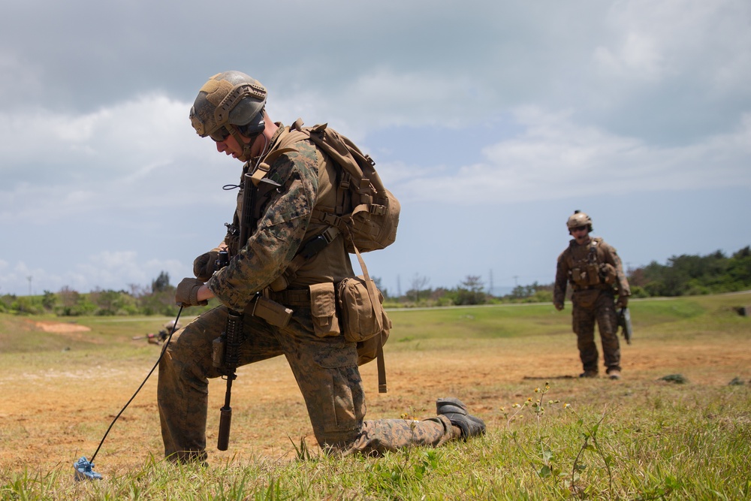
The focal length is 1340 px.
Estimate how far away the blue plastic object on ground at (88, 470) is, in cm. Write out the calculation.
Endpoints: (74, 476), (102, 477)
Real size ≈ 14.3 cm
Size in pixels = √((102 - 74)² + (477 - 476)²) = 28 px
Depth = focal length · real size / size in pixels = 1340 · 14.3 / 28 = 684.4 cm
